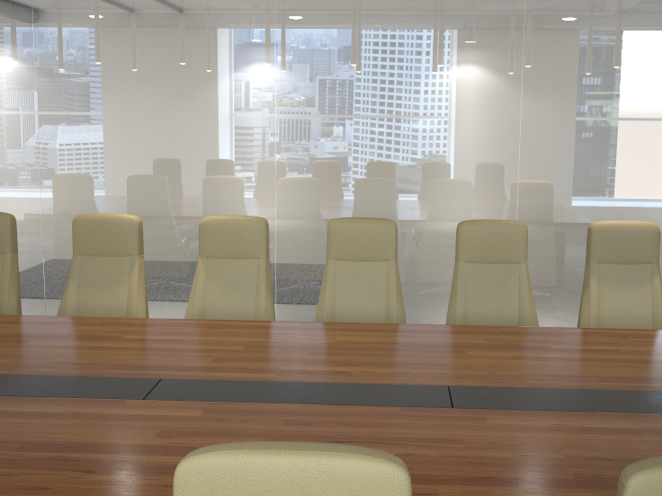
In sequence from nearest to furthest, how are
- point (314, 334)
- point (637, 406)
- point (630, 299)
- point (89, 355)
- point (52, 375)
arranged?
1. point (637, 406)
2. point (52, 375)
3. point (89, 355)
4. point (314, 334)
5. point (630, 299)

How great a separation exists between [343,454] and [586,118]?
551cm

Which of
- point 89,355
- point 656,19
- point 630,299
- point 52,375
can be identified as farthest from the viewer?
point 656,19

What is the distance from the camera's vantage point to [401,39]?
638 centimetres

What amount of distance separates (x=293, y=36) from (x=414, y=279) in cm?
224

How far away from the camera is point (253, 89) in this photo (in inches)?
257

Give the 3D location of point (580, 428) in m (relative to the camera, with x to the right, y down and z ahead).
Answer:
(0.91, 0.66, 2.89)

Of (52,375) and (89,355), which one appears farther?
(89,355)

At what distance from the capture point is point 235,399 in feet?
10.5

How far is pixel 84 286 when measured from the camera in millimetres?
4991

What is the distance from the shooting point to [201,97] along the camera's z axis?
6.58 metres

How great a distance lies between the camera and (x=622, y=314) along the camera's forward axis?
4793 mm

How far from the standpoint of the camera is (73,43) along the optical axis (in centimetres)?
659

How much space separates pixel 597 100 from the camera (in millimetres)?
6330

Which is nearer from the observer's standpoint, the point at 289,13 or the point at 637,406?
the point at 637,406

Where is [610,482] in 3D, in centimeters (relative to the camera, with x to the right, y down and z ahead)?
(86, 73, 246)

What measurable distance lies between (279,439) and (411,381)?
2.67ft

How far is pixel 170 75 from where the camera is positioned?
657cm

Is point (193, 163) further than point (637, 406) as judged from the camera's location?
Yes

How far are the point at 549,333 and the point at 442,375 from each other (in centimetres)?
95

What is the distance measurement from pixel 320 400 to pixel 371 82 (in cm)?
383

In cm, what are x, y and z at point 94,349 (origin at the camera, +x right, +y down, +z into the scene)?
(-113, 49, 387)

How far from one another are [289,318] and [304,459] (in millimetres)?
5389
